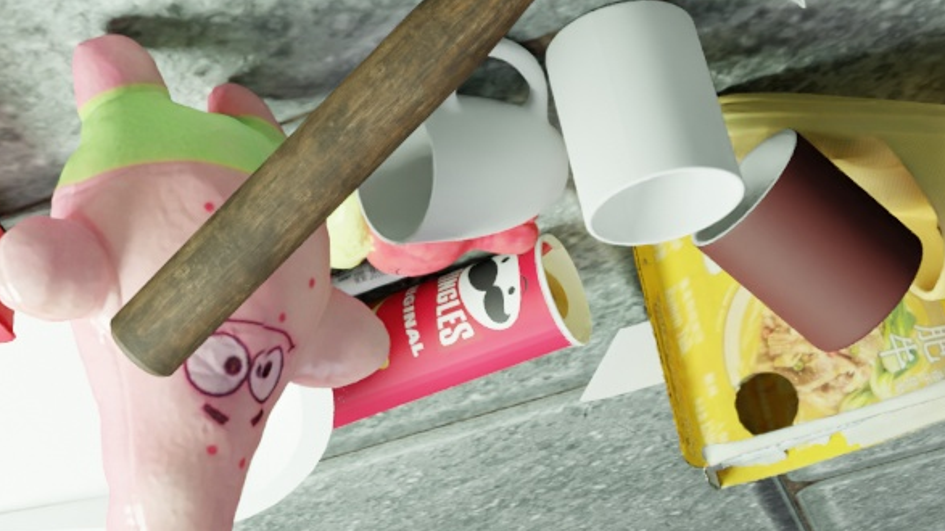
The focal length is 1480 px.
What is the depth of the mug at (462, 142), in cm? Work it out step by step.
Edges: (539, 63), (374, 234)
Physical size ≈ 11.5 cm
Size in pixels = √((539 - 374)² + (234 - 63)²) = 238 px
Distance from the camera = focal length × physical size / size in pixels = 1480 × 11.5 / 238 = 71.5 cm
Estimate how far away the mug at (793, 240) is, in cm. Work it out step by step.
Edges: (739, 163), (901, 300)
Physical size ≈ 10.4 cm
Size in pixels = √((901 - 739)² + (300 - 163)²) = 212 px
Distance from the camera = focal length × physical size / size in pixels = 1480 × 10.4 / 212 = 72.6 cm
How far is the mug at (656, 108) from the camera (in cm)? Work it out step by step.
Edges: (611, 4), (671, 241)
Physical size ≈ 11.7 cm
Size in pixels = √((671 - 611)² + (241 - 4)²) = 244 px
Distance from the camera = focal length × physical size / size in pixels = 1480 × 11.7 / 244 = 71.0 cm
